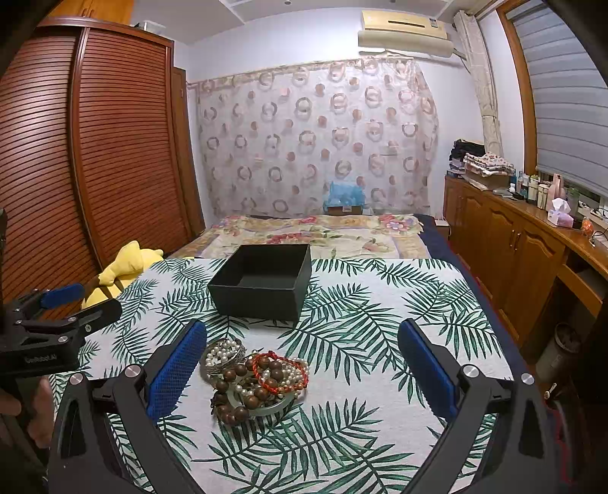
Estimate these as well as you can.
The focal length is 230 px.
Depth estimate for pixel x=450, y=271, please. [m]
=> 0.37
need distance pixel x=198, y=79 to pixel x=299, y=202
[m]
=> 1.77
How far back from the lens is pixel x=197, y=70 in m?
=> 1.70
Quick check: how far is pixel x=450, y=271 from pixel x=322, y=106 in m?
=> 1.97
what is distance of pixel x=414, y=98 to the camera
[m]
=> 1.57
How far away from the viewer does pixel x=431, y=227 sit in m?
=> 1.28
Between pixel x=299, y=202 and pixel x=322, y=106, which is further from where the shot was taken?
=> pixel x=299, y=202
